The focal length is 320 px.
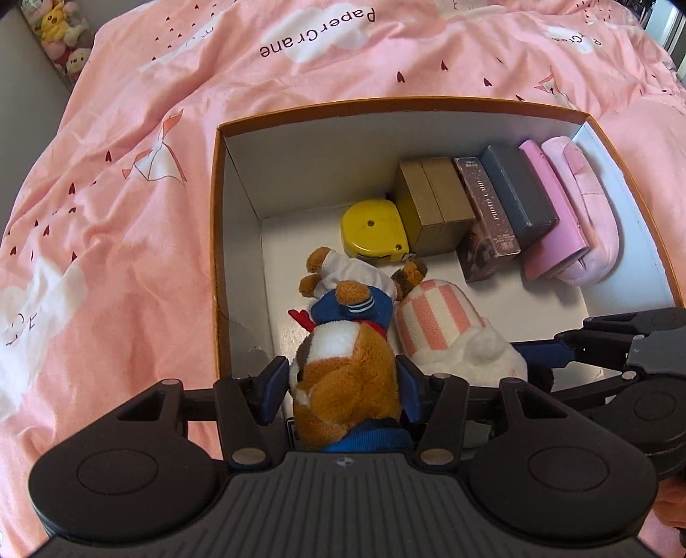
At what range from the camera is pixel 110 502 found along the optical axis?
0.126ft

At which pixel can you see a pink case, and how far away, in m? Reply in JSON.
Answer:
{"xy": [561, 242], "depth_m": 0.179}

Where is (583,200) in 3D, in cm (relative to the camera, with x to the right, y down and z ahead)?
(16.5, -6.7, 17.0)

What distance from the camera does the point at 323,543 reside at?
0.040 m

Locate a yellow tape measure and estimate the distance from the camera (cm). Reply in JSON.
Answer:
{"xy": [372, 232], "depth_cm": 23.1}

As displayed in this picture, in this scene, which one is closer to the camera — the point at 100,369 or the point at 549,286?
the point at 100,369

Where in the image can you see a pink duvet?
[107,172]

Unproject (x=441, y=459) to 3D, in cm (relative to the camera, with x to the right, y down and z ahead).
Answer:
(2.1, 3.5, 6.1)

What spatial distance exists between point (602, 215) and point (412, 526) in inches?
8.77

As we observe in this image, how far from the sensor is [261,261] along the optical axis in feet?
0.776

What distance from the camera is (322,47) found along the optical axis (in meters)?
0.304

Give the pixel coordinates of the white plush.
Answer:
[445,335]

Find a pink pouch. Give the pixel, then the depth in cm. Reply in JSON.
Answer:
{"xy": [591, 206], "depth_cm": 16.7}

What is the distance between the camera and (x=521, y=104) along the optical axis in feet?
0.543

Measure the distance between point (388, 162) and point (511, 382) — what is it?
17.5cm

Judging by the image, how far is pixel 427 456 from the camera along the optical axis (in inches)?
2.45

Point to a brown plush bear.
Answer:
[347,369]

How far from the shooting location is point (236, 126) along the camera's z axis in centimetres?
15.8

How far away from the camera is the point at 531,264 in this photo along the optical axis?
21.3 centimetres

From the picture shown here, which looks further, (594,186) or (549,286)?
(549,286)

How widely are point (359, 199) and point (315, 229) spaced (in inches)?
1.70

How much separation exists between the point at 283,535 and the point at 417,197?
0.196 meters
